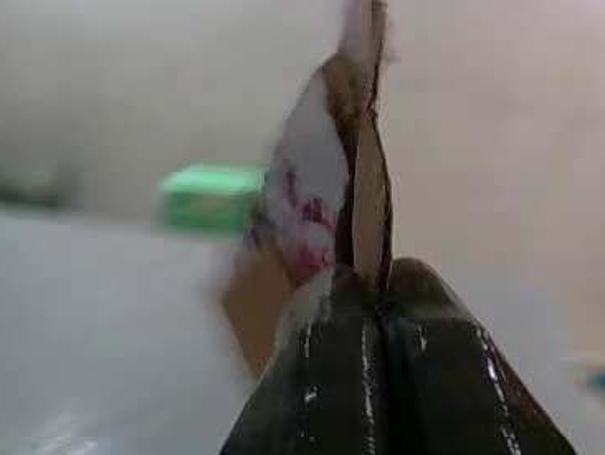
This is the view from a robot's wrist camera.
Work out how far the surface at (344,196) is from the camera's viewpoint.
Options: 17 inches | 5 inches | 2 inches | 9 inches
5 inches
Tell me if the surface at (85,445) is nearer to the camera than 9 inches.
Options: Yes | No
No
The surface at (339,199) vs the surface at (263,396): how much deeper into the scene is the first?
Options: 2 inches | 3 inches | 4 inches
2 inches
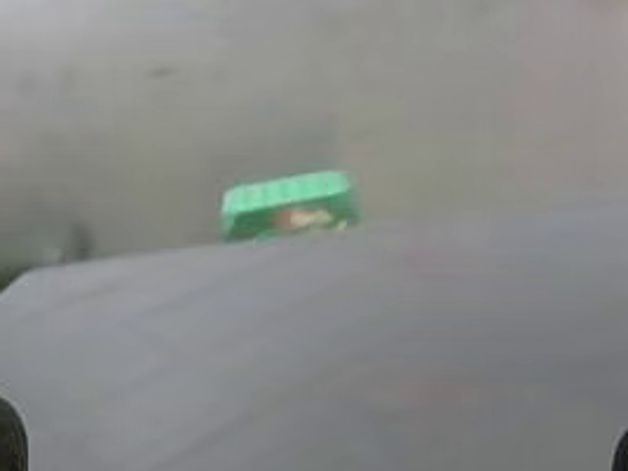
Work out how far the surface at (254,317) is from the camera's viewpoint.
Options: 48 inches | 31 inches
31 inches
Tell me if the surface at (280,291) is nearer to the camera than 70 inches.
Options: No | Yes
Yes
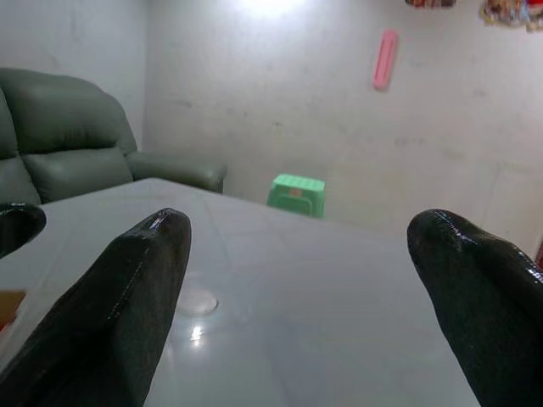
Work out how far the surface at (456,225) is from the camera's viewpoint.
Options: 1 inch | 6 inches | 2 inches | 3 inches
3 inches
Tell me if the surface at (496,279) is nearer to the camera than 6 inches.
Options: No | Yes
Yes
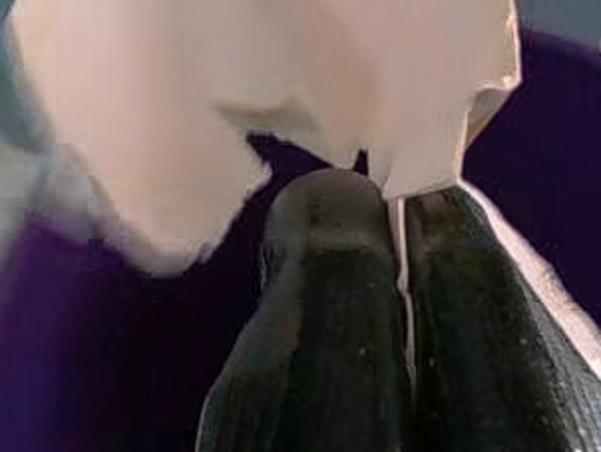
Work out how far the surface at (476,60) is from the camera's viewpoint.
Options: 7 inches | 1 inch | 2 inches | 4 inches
4 inches
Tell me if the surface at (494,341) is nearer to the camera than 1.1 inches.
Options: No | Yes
No
